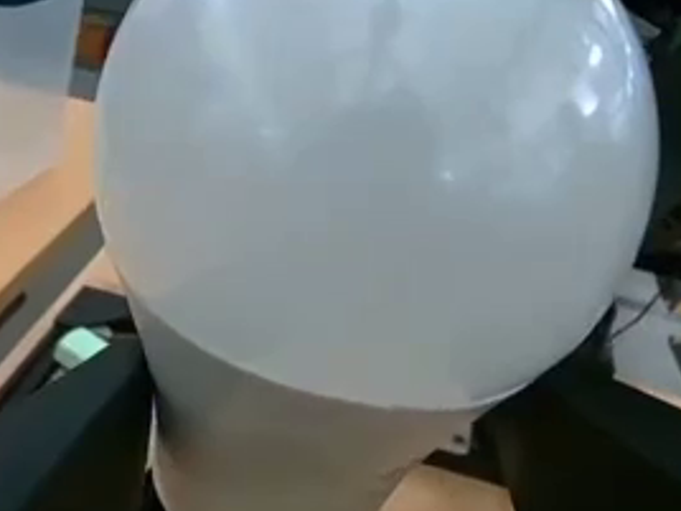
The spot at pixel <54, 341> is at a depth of sixty-nine centimetres.
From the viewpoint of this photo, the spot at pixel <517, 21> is eight centimetres away.
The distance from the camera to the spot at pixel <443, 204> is seven centimetres.
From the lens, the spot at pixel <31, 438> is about seven centimetres away.
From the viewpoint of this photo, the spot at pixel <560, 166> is eight centimetres away.
